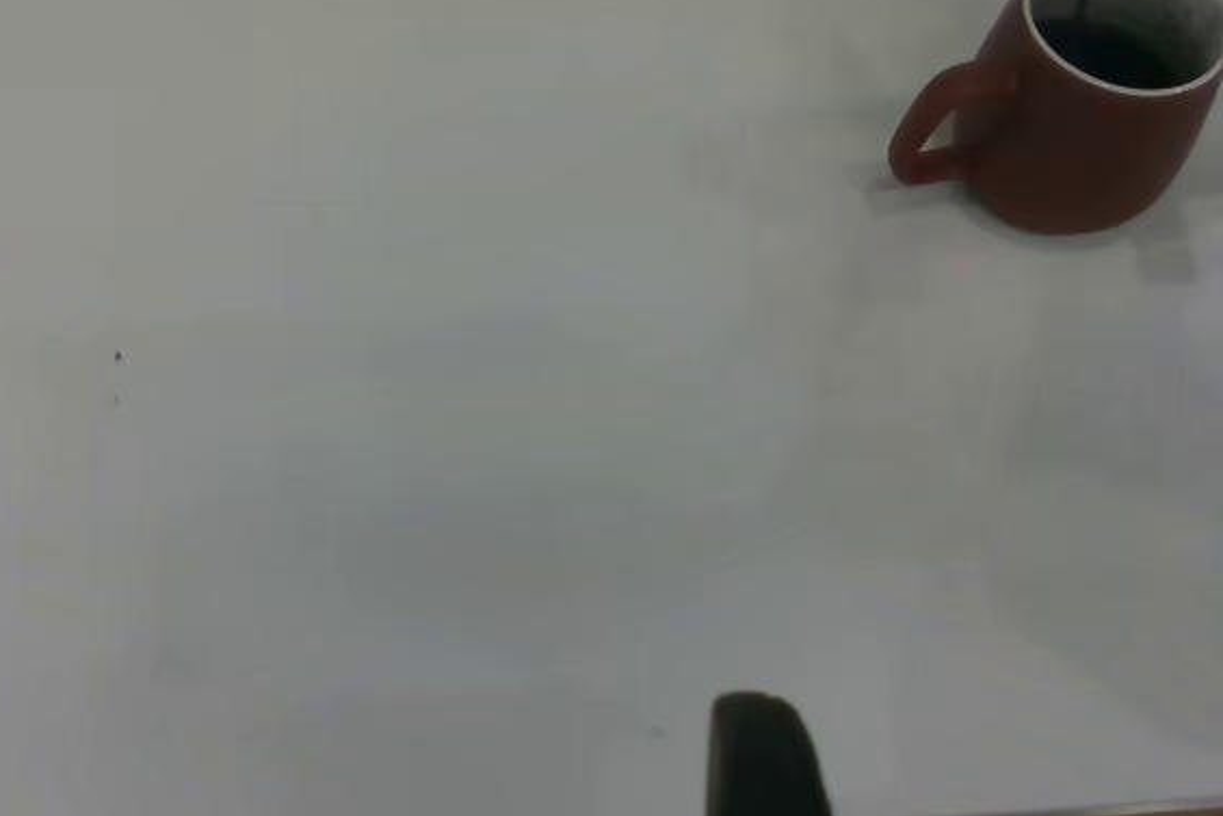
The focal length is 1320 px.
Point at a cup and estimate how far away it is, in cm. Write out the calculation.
Location: (1094, 113)
Edges: (997, 25), (1167, 185)
Apparent span = √((1167 − 997)² + (185 − 25)²) = 233 px
Actual span ≈ 9.7 cm
Distance = focal length × actual span / apparent span = 1320 × 9.7 / 233 = 55.0 cm
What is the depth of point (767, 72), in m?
0.61
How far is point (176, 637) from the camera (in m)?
0.49
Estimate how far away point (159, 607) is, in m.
0.50
